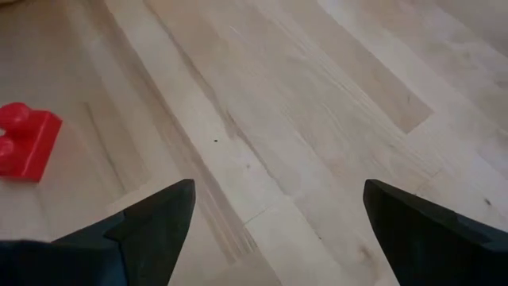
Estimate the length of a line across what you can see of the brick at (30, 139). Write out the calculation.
Real size ~ 6.4 cm
Opposite edges: (30, 108), (30, 181)
Size in the image = 181 - 108 = 73 px
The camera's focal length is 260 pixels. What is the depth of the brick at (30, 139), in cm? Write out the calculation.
Distance = focal length * real size / size in the image = 260 * 6.4 / 73 = 22.8 cm
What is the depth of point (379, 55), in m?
0.31
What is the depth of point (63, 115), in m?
0.26
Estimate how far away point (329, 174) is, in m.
0.24
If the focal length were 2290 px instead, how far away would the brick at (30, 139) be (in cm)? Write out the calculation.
Distance = focal length * real size / size in the image = 2290 * 6.4 / 73 = 200.8 cm
